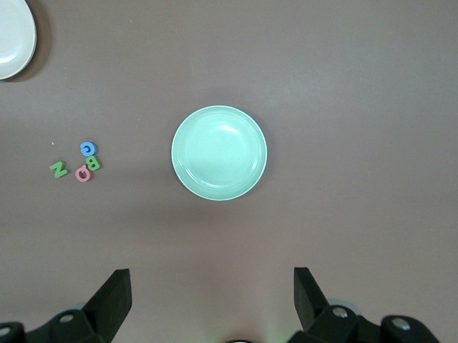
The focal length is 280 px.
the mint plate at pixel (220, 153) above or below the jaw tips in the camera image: above
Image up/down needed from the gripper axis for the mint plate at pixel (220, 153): up
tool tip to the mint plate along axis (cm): 43.9
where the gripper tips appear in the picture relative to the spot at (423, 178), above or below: below
